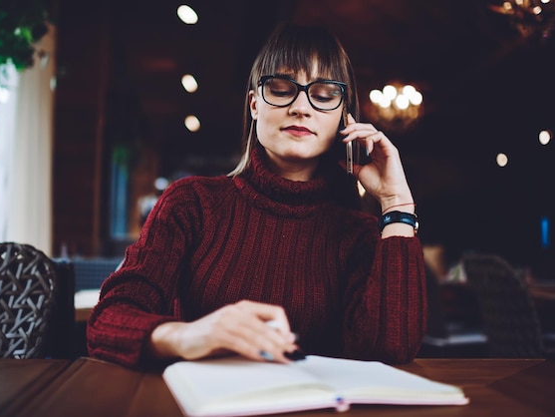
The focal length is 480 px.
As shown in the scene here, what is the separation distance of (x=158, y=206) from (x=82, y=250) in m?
4.04

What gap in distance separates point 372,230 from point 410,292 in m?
0.25

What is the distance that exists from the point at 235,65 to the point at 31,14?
497cm

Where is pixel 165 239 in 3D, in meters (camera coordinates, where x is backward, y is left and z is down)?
(-1.09, 0.25, 0.07)

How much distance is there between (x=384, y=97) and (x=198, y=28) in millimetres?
2516

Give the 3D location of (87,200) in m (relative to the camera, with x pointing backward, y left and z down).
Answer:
(-4.83, 1.92, -0.09)

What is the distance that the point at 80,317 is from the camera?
1.70 m

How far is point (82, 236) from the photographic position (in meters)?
4.83

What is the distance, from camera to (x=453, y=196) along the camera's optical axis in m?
12.6

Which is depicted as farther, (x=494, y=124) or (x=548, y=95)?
(x=494, y=124)

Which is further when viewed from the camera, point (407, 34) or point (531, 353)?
point (407, 34)

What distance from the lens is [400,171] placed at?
48.3 inches

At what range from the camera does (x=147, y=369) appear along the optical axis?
0.82 meters

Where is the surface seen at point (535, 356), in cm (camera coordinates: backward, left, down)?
(-234, -123, 71)

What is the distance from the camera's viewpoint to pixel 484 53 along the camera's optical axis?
23.0 feet

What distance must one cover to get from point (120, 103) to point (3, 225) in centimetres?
385

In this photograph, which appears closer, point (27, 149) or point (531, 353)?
point (531, 353)

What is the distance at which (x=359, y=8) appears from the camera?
18.7 ft

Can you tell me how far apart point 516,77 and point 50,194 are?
709 centimetres

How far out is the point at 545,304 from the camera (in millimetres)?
2726

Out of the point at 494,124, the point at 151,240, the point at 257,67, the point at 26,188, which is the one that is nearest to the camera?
the point at 151,240

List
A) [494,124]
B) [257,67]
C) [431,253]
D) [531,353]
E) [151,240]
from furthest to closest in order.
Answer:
[494,124] → [431,253] → [531,353] → [257,67] → [151,240]

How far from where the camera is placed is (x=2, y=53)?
86.8 inches
